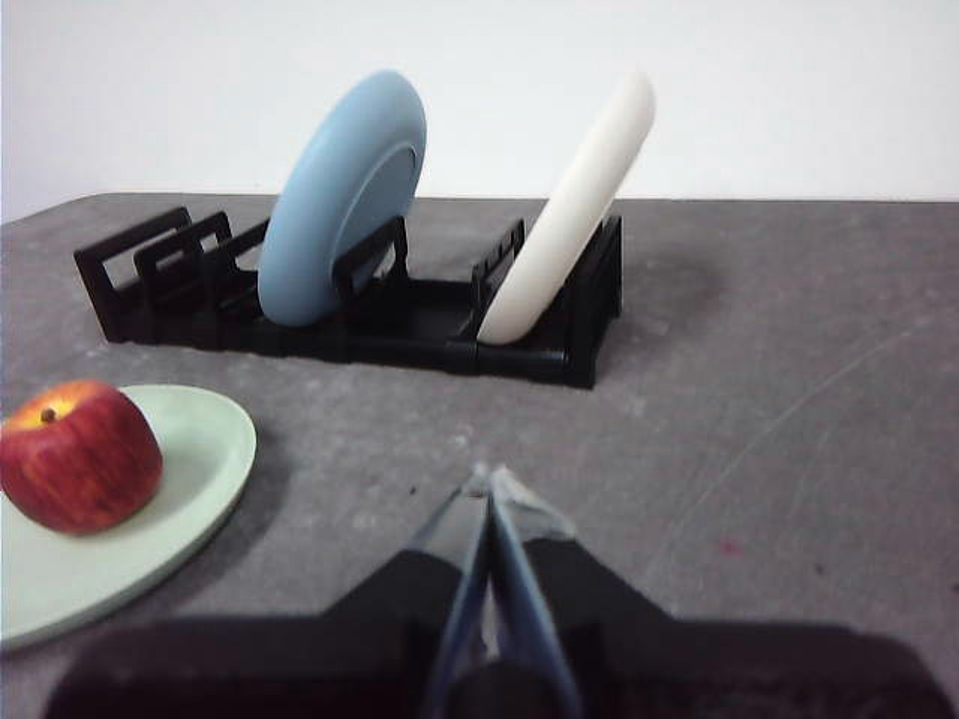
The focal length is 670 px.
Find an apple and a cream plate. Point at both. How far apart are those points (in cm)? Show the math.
Apple: pixel (80, 457), depth ≈ 31.5 cm
Cream plate: pixel (577, 202), depth ≈ 35.3 cm
Difference across the image ≈ 26.8 cm
Depth difference = 35.3 - 31.5 = 3.8 cm
Distance = √(difference across the image² + depth difference²) = √(26.8² + 3.8²) = 27.1 cm
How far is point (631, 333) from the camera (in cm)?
49.0
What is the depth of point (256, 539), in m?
0.338
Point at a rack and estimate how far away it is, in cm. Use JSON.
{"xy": [406, 321], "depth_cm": 53.0}
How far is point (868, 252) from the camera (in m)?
0.574
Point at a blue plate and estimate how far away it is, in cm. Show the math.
Pixel: (346, 196)
Opposite edges: (281, 323), (407, 81)
Span in pixels = √((407 - 281)² + (323 - 81)²) = 273 px
True span ≈ 18.2 cm
Depth = focal length · true span / span in pixels = 670 · 18.2 / 273 = 44.7 cm
